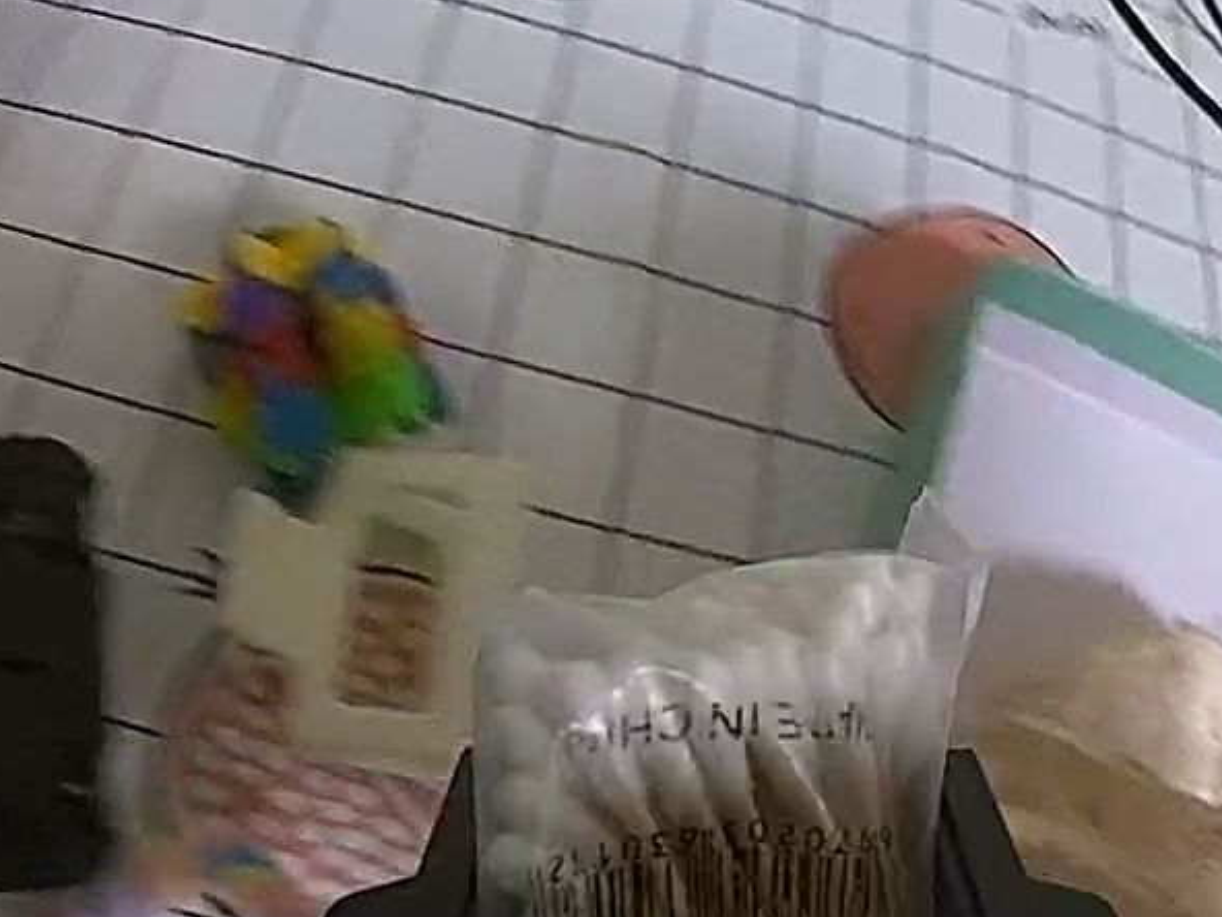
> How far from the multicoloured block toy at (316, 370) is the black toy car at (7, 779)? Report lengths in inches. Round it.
3in
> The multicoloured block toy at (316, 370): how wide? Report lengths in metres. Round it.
0.04m
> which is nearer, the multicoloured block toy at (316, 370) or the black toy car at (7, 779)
the black toy car
